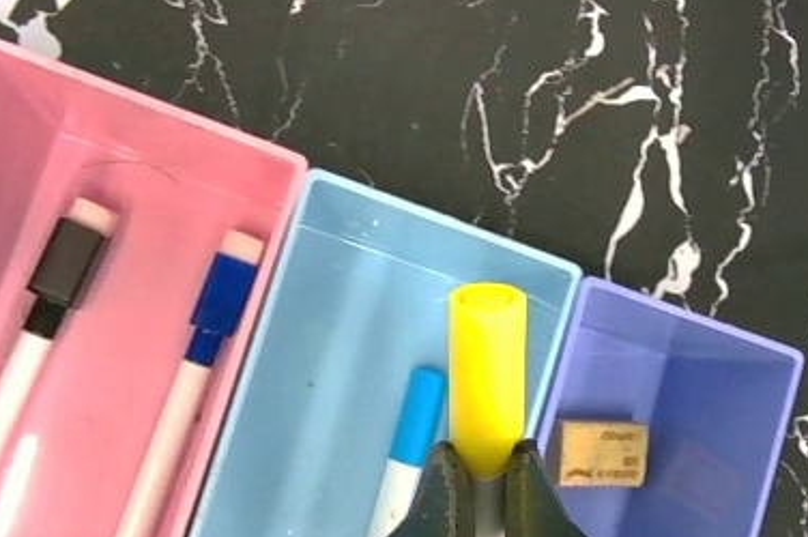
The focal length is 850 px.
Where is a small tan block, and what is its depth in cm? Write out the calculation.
Position in the image: (602, 450)
Edges: (602, 422), (602, 486)
Size in pixels = 486 - 422 = 64 px
Real size: about 2.2 cm
Distance = focal length * real size / size in pixels = 850 * 2.2 / 64 = 29.2 cm
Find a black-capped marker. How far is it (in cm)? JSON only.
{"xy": [22, 385], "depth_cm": 23.4}
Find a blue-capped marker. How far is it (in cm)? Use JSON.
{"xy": [183, 407], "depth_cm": 24.6}
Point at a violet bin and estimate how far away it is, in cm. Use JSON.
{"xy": [699, 385], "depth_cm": 28.1}
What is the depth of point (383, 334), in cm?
27.3
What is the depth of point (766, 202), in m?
0.322
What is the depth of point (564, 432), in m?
0.282
